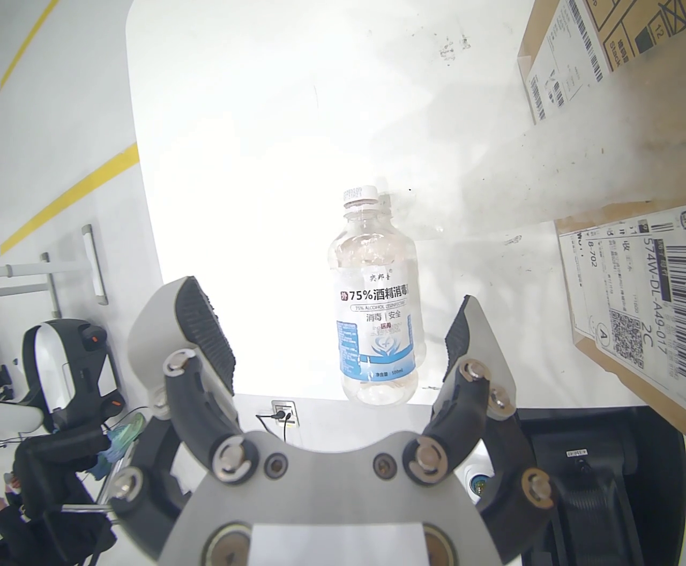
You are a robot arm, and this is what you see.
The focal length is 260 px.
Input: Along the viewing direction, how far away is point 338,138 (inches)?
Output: 9.6 inches.
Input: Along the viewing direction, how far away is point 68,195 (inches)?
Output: 56.2 inches.
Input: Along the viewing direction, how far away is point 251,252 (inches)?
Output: 11.8 inches.
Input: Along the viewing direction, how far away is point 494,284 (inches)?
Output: 8.4 inches.
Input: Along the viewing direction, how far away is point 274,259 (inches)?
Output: 11.4 inches.
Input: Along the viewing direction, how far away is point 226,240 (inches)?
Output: 12.2 inches.
